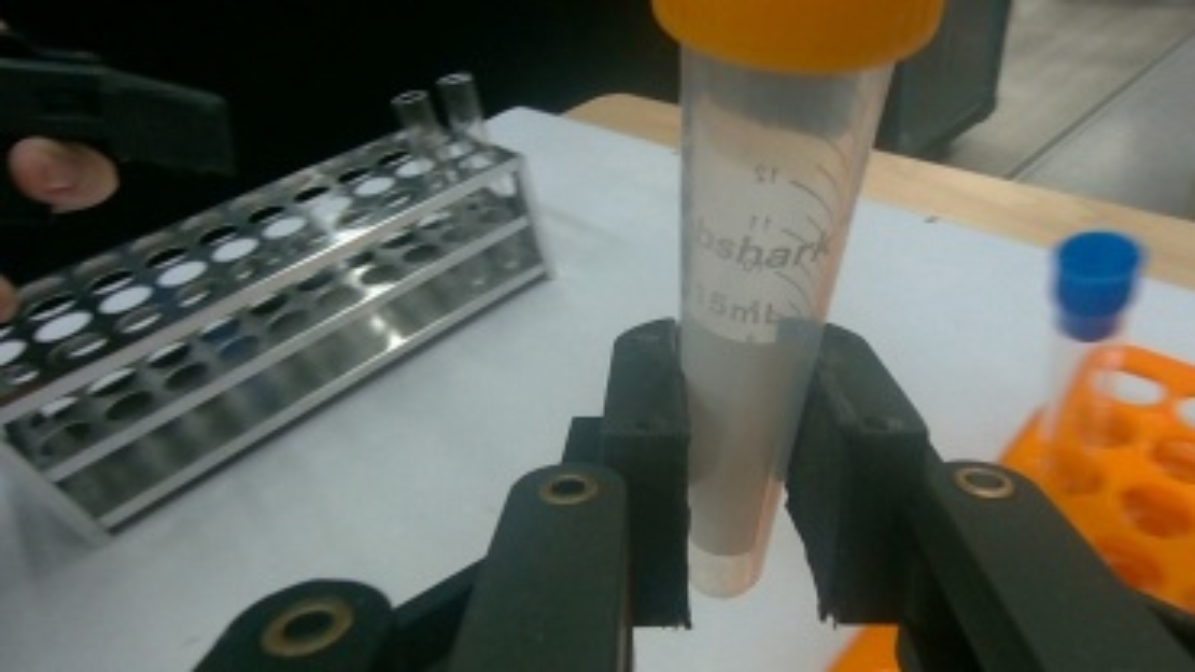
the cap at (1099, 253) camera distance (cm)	14.1
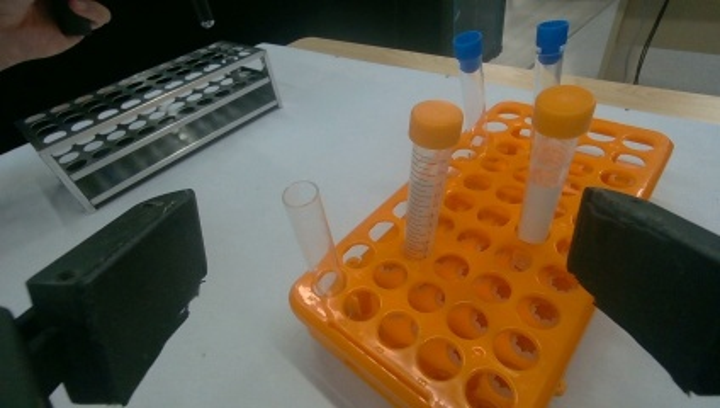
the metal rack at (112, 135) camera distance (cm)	37.5
